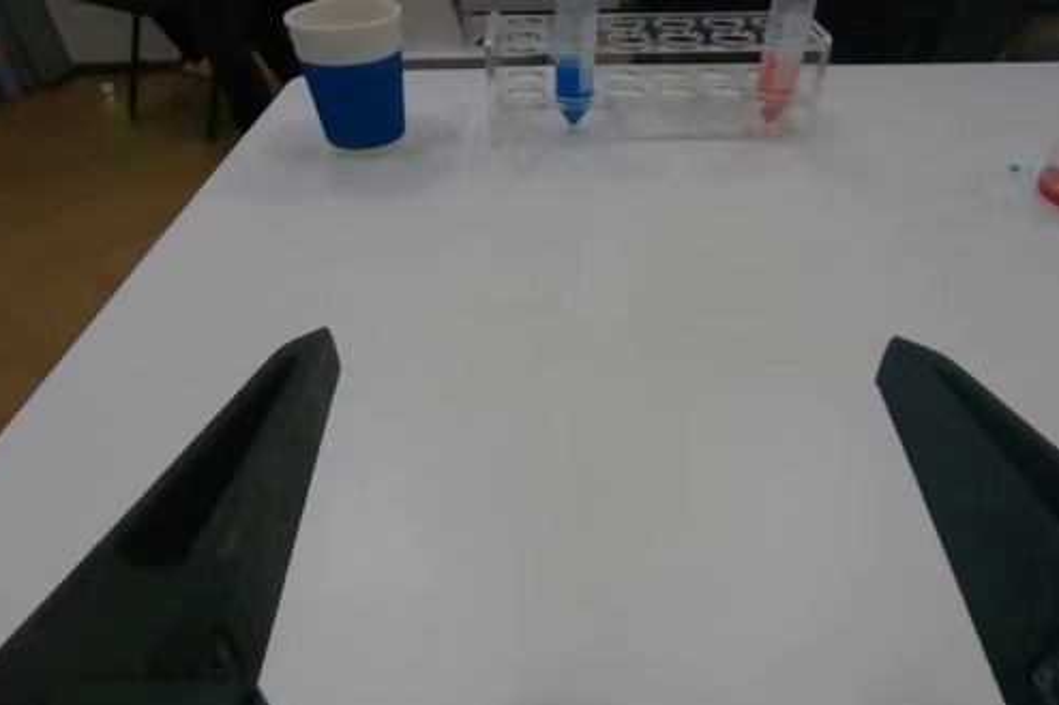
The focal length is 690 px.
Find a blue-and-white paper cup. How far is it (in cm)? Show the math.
Pixel: (367, 110)
Edge pixels: (305, 76), (401, 73)
Apparent size = sqrt((401 - 305)^2 + (76 - 73)^2) = 96 px
True size: about 6.4 cm
Distance = focal length * true size / apparent size = 690 * 6.4 / 96 = 46.0 cm
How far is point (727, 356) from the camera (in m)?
0.337
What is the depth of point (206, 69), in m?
2.749
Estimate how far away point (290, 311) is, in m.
0.369
